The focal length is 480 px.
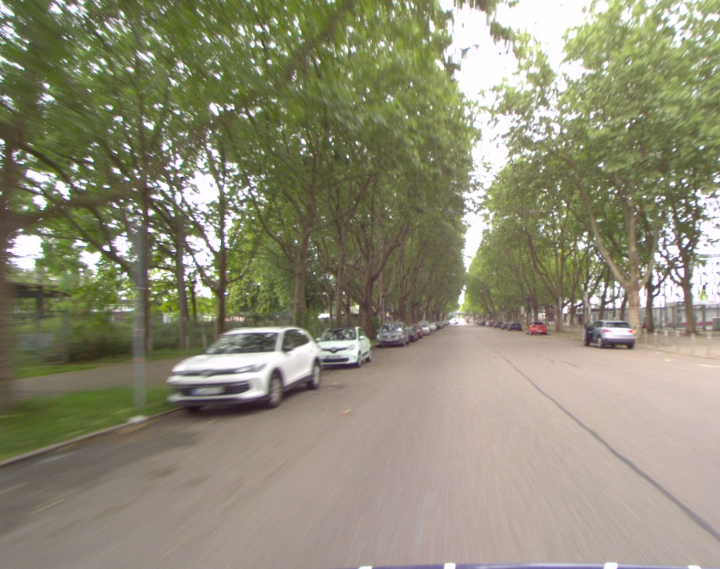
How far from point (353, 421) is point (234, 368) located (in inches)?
100

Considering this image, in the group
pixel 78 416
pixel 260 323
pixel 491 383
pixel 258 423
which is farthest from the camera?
pixel 260 323

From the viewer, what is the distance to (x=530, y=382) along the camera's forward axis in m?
11.9

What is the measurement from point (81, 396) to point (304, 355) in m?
4.79

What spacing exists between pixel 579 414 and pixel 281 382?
5.87 meters

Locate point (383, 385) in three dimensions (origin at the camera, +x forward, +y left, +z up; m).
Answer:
(12.99, -0.74, -2.75)

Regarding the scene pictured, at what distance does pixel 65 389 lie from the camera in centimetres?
1422

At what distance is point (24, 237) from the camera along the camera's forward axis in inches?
368

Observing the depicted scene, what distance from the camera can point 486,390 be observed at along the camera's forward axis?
1094 centimetres

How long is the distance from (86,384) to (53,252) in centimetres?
1325

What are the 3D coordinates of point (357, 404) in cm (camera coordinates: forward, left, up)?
(1002, -4, -252)

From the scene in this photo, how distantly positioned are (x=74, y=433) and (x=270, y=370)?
3107 millimetres

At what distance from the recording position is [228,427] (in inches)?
349

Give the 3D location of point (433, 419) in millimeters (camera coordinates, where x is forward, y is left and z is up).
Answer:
(7964, -1321, -2316)

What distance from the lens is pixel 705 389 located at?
9717mm

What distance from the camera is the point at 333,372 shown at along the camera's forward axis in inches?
685

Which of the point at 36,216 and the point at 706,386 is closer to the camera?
the point at 36,216

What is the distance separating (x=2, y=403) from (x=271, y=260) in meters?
48.1

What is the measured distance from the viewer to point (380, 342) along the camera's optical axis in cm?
3144

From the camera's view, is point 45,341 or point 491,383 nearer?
point 491,383

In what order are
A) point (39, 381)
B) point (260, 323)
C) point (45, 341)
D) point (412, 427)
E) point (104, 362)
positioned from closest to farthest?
point (412, 427) → point (39, 381) → point (45, 341) → point (104, 362) → point (260, 323)

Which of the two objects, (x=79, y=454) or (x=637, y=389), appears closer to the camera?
(x=79, y=454)

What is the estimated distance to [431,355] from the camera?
75.0ft
